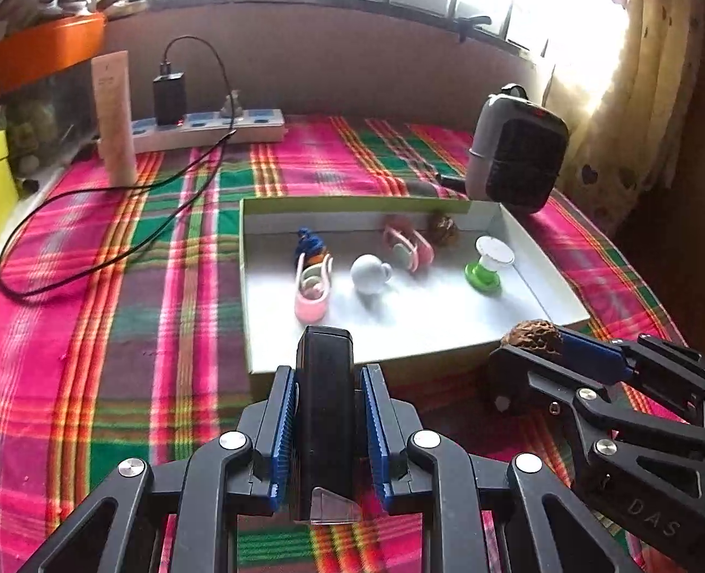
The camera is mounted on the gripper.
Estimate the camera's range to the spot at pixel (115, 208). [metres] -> about 0.258 metres
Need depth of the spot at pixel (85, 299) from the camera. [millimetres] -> about 185 millimetres
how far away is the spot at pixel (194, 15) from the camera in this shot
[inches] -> about 14.9 inches
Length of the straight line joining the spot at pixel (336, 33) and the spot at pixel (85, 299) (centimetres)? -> about 55.8 centimetres
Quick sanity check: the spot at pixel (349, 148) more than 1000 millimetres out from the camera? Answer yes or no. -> no
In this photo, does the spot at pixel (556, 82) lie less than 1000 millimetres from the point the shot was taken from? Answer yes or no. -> yes
